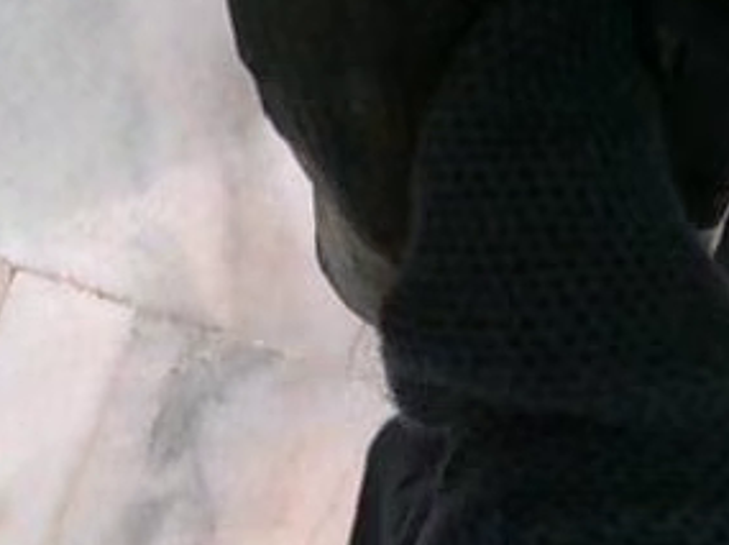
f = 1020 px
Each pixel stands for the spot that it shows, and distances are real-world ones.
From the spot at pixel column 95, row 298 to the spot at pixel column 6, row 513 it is 8 inches.
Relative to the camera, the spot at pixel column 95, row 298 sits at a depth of 33 inches.
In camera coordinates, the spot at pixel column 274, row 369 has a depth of 32 inches.
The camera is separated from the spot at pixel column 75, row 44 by 33 inches.
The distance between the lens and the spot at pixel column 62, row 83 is 33 inches.
